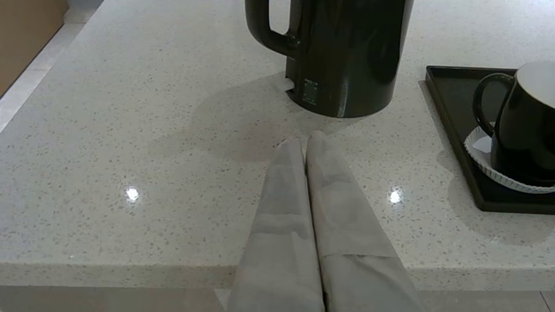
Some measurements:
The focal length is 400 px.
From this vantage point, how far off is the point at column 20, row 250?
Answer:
The point at column 20, row 250 sits about 338 millimetres away.
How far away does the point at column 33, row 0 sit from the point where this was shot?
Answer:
2458 millimetres or so.
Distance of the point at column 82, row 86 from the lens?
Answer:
Around 530 millimetres.
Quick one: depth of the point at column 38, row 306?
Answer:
393 millimetres, roughly.
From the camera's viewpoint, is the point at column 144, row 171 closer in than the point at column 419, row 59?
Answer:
yes
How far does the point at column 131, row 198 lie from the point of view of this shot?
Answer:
Estimated at 384 millimetres.
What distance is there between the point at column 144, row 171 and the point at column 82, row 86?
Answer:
That's roughly 200 millimetres.
